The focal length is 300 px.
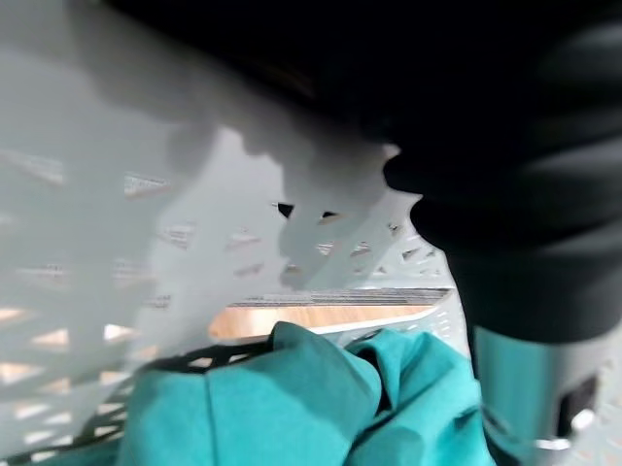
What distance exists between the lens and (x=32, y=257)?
6.7 cm

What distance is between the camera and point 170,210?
0.077 meters

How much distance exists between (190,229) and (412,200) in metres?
0.077

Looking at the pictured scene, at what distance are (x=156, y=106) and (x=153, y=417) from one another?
76 millimetres

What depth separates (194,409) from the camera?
82mm

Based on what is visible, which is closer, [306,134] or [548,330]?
[548,330]

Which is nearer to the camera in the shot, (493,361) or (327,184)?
(493,361)

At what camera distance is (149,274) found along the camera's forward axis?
3.34 inches

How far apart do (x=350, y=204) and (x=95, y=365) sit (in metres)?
0.096

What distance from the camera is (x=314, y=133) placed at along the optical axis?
8.6cm

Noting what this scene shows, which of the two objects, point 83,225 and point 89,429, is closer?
point 83,225

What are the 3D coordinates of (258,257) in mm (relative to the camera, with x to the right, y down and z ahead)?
(-19, 2, 97)

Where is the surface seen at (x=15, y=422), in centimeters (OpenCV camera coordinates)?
(-8.3, 4.7, 8.2)

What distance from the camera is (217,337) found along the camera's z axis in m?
0.105

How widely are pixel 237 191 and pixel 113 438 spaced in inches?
3.66

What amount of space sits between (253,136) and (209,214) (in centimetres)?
2.4

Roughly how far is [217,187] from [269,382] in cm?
5.9

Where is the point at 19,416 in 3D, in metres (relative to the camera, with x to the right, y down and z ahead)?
(-0.081, 0.045, 0.082)

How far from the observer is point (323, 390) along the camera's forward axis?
0.098m

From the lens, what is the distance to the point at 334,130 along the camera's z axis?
8.6 cm

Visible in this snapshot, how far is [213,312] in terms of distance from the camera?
0.332 ft
